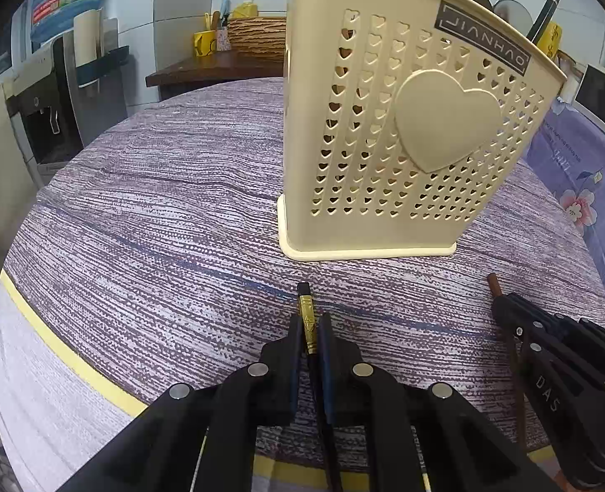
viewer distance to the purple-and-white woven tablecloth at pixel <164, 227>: 0.162 meters
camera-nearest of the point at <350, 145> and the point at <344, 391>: the point at <344, 391>
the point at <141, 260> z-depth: 0.143 meters
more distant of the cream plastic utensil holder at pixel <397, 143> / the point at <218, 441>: the cream plastic utensil holder at pixel <397, 143>
